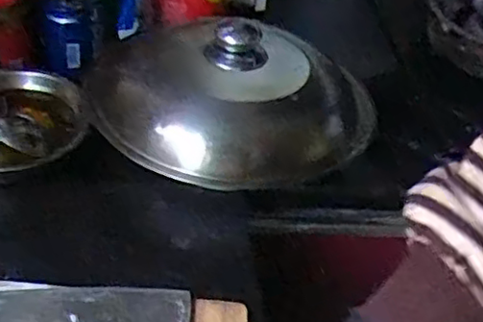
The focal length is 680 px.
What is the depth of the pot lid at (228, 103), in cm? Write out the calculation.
Edge pixels: (84, 103), (374, 105)
True size ≈ 29.8 cm
Size in pixels = √((374 - 84)² + (105 - 103)²) = 290 px
Depth = focal length × true size / size in pixels = 680 × 29.8 / 290 = 69.9 cm
